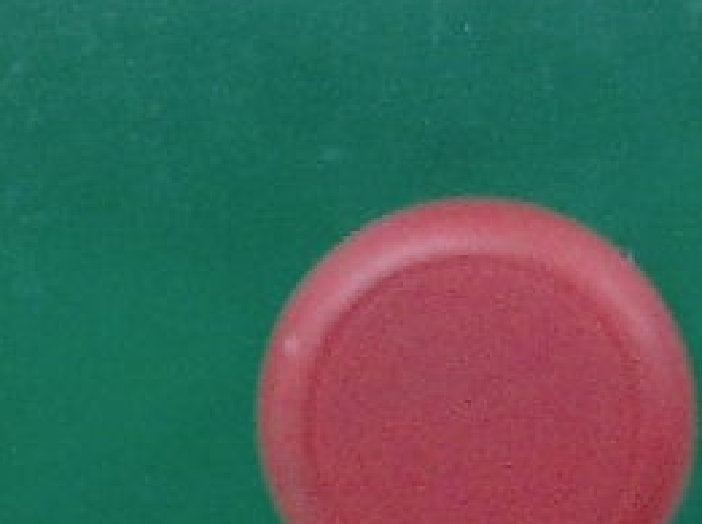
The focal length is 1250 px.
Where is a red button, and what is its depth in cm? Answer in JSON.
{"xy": [477, 401], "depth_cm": 15.9}
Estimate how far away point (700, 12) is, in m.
0.172
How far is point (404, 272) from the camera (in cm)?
15.9
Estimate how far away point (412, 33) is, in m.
0.173
